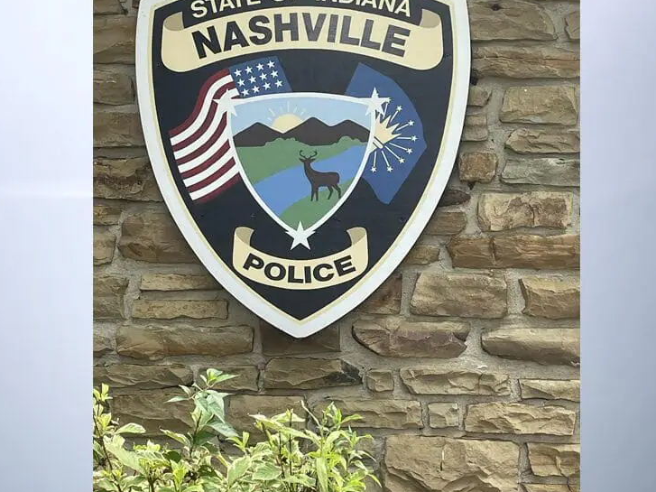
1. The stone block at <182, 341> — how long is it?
0.33 meters
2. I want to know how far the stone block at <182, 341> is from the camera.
2.60 meters
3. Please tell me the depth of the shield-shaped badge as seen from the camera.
2.54 meters
